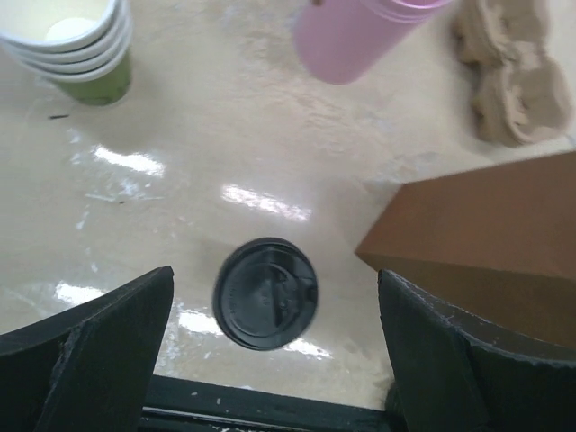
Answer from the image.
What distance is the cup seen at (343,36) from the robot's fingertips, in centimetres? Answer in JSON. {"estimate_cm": 28.3}
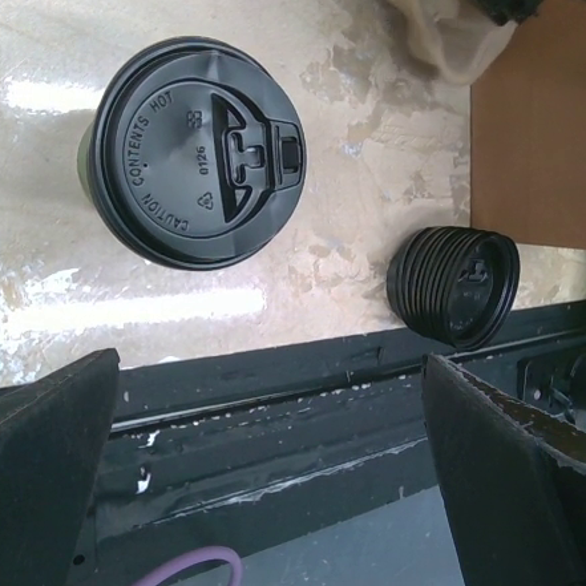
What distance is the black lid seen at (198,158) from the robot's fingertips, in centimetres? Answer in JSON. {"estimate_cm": 9.0}
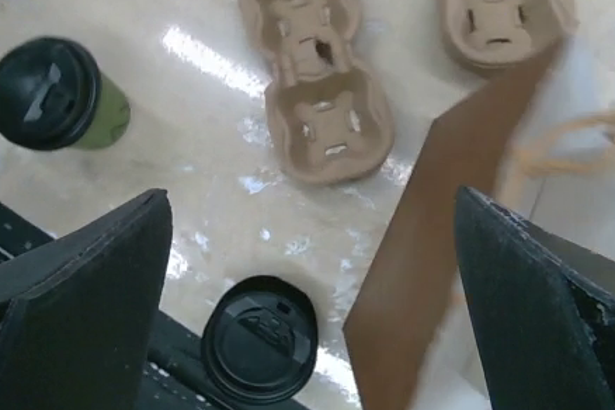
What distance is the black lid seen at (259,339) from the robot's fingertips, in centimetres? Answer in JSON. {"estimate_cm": 33.3}
